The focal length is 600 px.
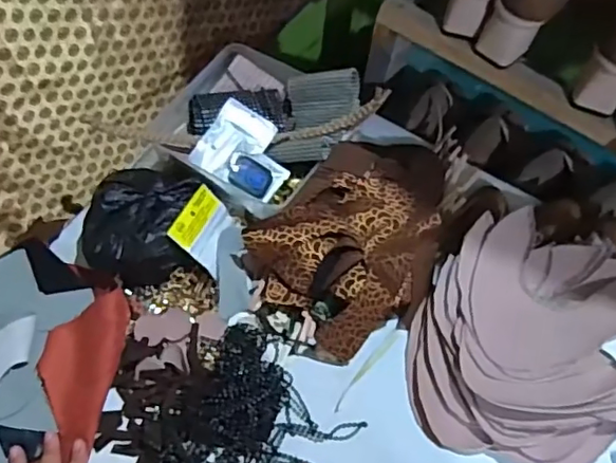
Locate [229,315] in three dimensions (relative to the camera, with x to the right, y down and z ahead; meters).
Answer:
(-0.086, 0.092, 0.646)

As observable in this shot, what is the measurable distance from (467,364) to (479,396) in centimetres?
3.3

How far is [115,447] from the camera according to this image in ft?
1.905

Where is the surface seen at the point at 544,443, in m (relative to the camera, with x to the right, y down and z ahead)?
(0.229, 0.207, 0.604)

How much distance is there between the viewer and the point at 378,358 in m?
0.660

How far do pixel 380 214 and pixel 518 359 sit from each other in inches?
7.91

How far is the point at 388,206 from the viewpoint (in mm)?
667

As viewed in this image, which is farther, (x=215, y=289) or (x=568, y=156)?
(x=568, y=156)

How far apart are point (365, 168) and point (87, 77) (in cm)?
34.5

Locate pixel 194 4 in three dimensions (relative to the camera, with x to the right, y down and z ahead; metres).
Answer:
(-0.150, -0.297, 0.795)

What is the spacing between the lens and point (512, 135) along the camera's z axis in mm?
919

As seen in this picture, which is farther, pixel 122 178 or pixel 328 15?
pixel 328 15

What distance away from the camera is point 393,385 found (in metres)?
0.648

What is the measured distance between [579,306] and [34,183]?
639mm

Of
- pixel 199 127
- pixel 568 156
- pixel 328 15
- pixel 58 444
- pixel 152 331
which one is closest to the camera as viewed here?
pixel 58 444

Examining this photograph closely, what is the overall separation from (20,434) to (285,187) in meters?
0.396

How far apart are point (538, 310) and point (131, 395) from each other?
43.1cm

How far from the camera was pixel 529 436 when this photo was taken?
60.2 cm

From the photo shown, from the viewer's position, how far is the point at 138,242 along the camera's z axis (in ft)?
2.026

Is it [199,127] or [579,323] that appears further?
[199,127]

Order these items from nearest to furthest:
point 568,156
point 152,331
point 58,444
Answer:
point 58,444 → point 152,331 → point 568,156

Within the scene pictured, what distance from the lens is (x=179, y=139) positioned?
0.718 meters

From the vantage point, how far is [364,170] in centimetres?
68.5
